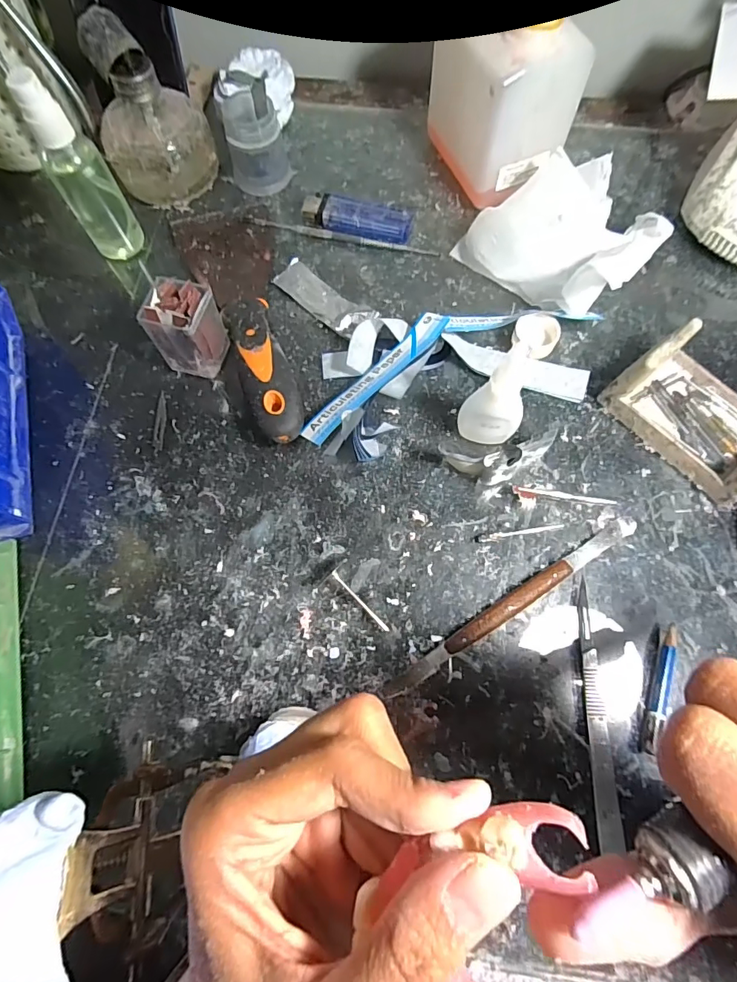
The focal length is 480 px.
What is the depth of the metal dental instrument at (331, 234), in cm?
35.6
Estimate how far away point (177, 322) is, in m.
0.284
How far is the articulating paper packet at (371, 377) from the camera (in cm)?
29.8
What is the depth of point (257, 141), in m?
0.332
